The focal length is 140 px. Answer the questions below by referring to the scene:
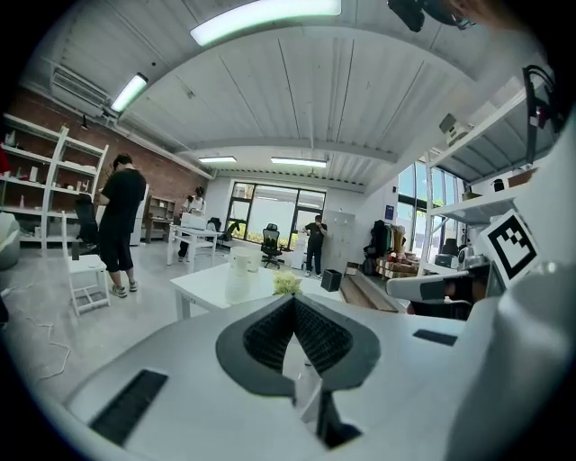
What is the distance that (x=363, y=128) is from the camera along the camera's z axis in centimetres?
170.2

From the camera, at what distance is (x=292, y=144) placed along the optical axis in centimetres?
236.7

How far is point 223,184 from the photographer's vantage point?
464.8 cm

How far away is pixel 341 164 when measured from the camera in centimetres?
300.0

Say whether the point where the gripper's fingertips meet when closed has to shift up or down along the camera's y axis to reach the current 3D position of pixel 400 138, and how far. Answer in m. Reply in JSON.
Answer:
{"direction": "up", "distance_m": 1.533}

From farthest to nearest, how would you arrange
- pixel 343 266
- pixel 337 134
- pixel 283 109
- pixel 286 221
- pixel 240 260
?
1. pixel 286 221
2. pixel 343 266
3. pixel 337 134
4. pixel 283 109
5. pixel 240 260

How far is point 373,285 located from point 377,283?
5.44 inches

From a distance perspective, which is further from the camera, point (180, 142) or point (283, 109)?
point (180, 142)

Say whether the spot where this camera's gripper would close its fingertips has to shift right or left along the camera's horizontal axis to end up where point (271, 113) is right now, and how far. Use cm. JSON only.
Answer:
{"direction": "left", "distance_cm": 30.1}

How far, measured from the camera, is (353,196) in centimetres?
396.7

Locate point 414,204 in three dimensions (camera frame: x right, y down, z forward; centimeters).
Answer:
(432.4, -82.6, 369.3)

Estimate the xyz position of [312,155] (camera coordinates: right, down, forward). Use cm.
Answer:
(53.6, -169.8, 289.6)

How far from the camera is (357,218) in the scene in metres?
3.901

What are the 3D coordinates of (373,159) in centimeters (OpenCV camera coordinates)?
(157.6, -128.8, 214.2)

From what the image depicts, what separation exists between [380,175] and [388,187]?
1.433 meters

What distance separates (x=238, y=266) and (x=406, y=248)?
17.160 feet

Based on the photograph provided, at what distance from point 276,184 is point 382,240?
12.320 ft

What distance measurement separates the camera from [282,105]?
63.35 inches

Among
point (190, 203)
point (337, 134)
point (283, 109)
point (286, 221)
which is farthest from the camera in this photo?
point (286, 221)

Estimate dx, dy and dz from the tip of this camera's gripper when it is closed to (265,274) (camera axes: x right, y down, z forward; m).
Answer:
(-0.167, 0.255, 0.775)

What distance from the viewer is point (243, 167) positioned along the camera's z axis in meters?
4.288

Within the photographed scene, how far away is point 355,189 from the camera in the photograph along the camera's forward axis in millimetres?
3889

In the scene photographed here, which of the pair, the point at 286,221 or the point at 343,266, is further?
the point at 286,221

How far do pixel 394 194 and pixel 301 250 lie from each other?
11.601ft

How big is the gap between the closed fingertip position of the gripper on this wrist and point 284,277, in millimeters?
595

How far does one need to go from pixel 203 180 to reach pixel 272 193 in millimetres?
2684

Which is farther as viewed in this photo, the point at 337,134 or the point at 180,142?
the point at 180,142
